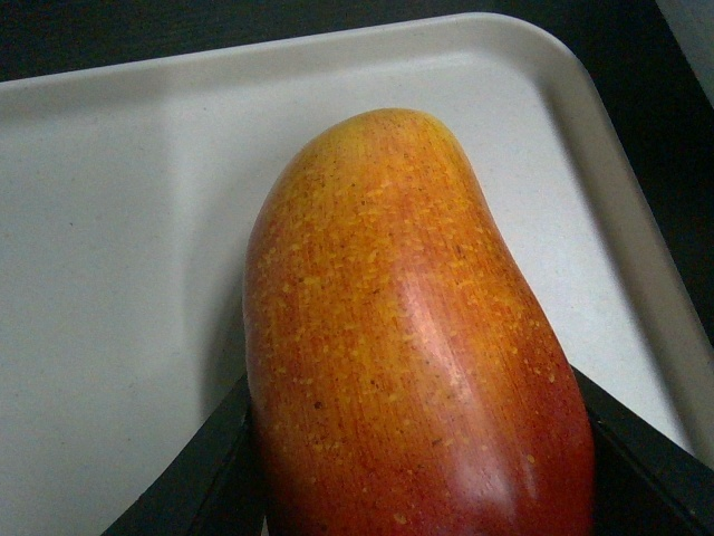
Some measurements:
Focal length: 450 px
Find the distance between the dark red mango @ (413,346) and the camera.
63 millimetres.
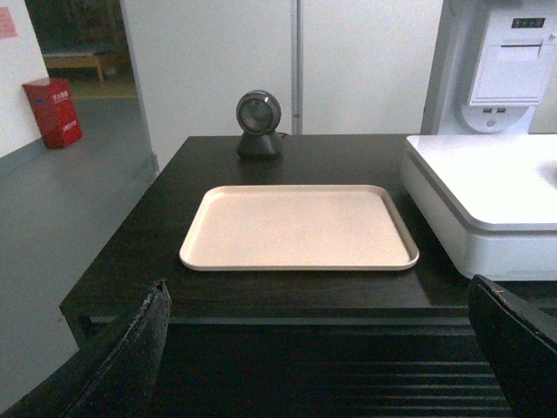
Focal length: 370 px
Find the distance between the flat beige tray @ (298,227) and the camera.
525 millimetres.
